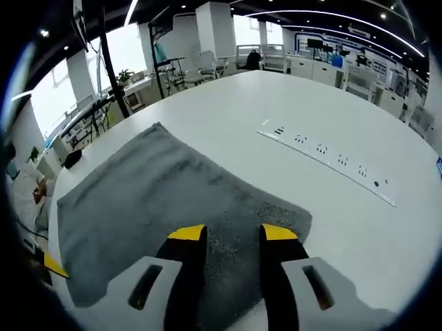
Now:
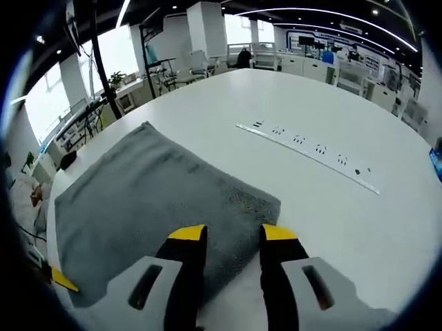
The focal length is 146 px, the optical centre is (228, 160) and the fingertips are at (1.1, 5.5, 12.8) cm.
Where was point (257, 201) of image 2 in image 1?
[278, 209]
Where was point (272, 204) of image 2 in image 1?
[297, 213]
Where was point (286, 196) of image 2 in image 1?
[312, 208]
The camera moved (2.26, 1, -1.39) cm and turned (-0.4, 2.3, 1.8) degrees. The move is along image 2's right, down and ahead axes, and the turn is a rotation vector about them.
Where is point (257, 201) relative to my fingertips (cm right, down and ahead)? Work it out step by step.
Match in image 1: (278, 209)
Lens distortion: too large to triangulate
Depth by eye ~ 14.8 cm
Right of the camera ~ 3.1 cm
Down from the camera ~ 4.4 cm
Offset = (right, down, depth) - fingertips = (3.1, 4.4, 14.8) - (1.1, 5.5, 12.8) = (2.0, -1.1, 2.0) cm
Between the fingers? no
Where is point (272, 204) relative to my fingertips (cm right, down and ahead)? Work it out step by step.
Match in image 1: (297, 213)
Lens distortion: too large to triangulate
Depth by eye ~ 14.3 cm
Right of the camera ~ 4.6 cm
Down from the camera ~ 4.6 cm
Offset = (right, down, depth) - fingertips = (4.6, 4.6, 14.3) - (1.1, 5.5, 12.8) = (3.5, -0.9, 1.5) cm
Between the fingers? no
